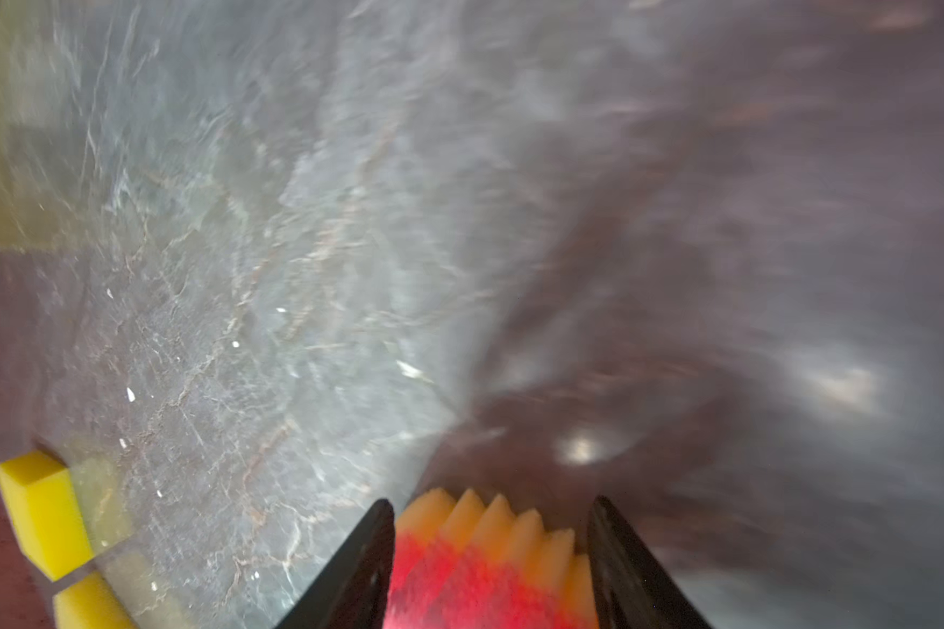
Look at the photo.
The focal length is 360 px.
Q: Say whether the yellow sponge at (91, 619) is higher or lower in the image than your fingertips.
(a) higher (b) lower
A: (b) lower
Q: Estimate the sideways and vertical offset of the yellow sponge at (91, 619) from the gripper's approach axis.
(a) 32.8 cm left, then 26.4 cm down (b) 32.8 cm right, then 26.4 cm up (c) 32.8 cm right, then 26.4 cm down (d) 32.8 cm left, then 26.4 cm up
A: (a) 32.8 cm left, then 26.4 cm down
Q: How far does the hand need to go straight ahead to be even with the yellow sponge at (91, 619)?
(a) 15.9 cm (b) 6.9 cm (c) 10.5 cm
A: (c) 10.5 cm
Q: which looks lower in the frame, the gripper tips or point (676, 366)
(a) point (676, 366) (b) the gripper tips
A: (b) the gripper tips
